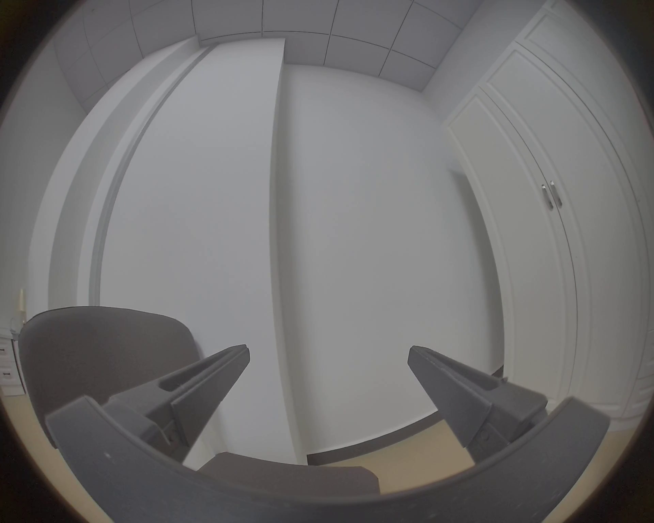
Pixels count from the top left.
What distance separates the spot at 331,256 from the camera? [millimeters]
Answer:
Approximately 746 millimeters.
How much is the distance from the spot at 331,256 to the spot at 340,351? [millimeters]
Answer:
Approximately 396 millimeters.
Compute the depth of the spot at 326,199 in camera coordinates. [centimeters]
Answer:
Approximately 79.7 centimeters.
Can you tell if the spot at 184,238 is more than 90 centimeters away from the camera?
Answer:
No.
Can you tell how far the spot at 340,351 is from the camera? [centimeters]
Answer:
Approximately 67.1 centimeters.
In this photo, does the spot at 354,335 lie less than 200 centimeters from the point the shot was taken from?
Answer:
Yes.
